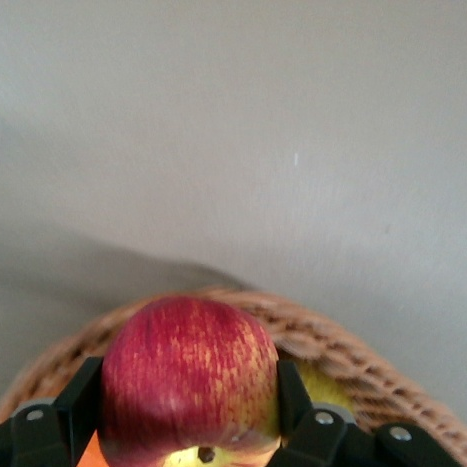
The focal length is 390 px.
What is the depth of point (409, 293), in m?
0.280
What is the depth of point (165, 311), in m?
0.140
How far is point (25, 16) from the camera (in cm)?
21.6
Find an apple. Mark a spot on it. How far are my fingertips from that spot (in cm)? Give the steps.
Where the fingertips would meet: at (190, 391), depth ≈ 16.4 cm
Apple: at (190, 385), depth ≈ 11.8 cm
Forward = object depth − fingertip depth = 11.8 − 16.4 = -4.6 cm
Right of the fingertips ≈ 0.3 cm
Down from the fingertips ≈ -1.9 cm
Total distance = √(forward² + right² + down²) = √((-4.6)² + 0.3² + (-1.9)²) = 5.0 cm
